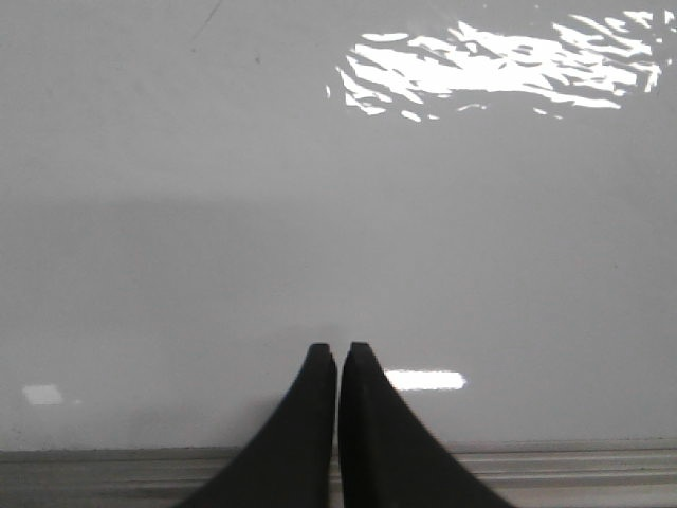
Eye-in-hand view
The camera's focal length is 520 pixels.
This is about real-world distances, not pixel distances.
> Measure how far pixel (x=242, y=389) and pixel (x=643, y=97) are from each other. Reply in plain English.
Measured point to point, pixel (x=242, y=389) and pixel (x=643, y=97) are 0.150 metres apart.
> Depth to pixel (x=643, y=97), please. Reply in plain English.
The range from the camera to pixel (x=643, y=97) is 0.165 metres.
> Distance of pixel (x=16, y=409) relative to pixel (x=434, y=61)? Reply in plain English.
The distance of pixel (x=434, y=61) from pixel (x=16, y=409) is about 0.153 metres.
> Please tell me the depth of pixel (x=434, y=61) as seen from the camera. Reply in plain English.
Along the camera's viewing axis, pixel (x=434, y=61) is 0.160 metres out.
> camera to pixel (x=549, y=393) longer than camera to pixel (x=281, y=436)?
yes
